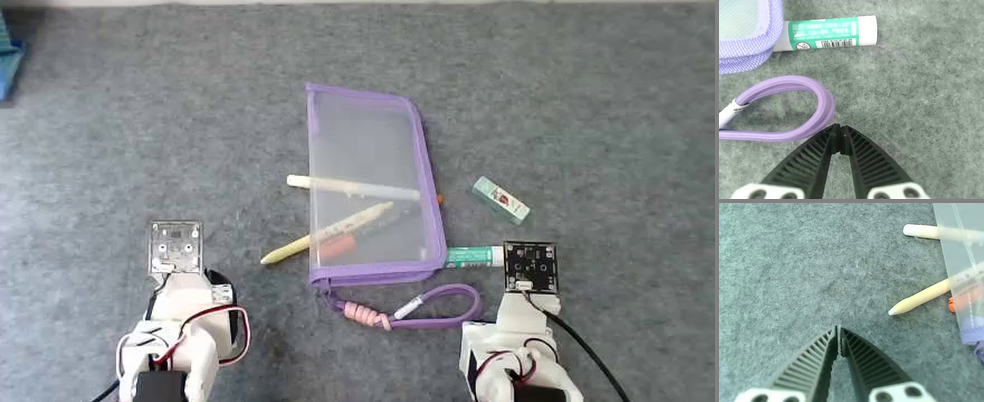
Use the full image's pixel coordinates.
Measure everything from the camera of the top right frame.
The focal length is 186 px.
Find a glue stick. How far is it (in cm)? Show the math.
Pixel: (826, 34)
Edge pixels: (824, 19), (826, 47)
Span in pixels = √((826 − 824)² + (47 − 19)²) = 28 px
True span ≈ 1.9 cm
Depth = focal length × true span / span in pixels = 186 × 1.9 / 28 = 12.6 cm
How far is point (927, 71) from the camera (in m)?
0.140
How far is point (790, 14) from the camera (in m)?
0.143
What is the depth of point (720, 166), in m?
0.130
